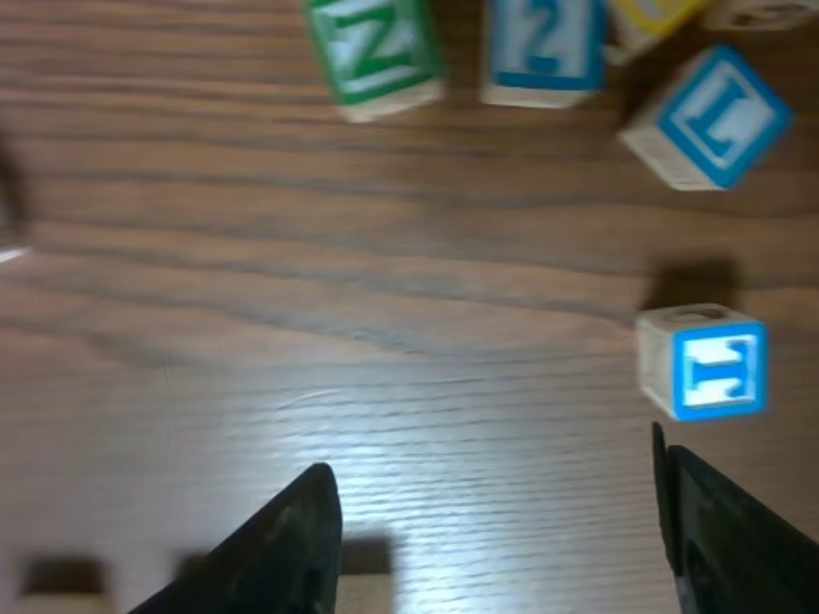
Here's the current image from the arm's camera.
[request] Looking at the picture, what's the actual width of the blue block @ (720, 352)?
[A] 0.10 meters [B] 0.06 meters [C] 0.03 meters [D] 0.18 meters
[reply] C
